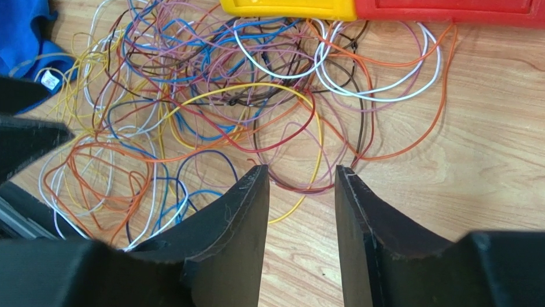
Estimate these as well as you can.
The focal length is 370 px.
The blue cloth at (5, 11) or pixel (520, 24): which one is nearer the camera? pixel (520, 24)
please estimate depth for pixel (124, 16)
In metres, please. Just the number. 0.445
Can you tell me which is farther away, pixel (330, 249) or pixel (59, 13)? pixel (59, 13)
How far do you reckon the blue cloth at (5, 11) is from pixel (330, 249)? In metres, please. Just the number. 0.553
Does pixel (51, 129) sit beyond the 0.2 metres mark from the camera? yep
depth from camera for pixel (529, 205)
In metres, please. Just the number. 0.214
